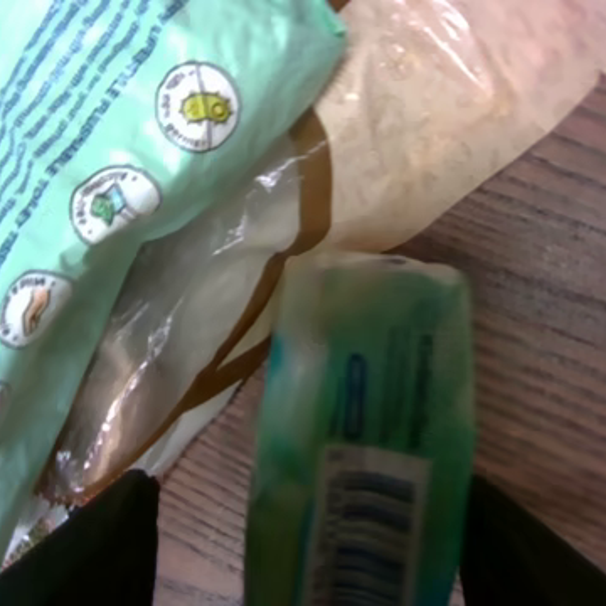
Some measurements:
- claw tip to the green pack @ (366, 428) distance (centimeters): 2.3
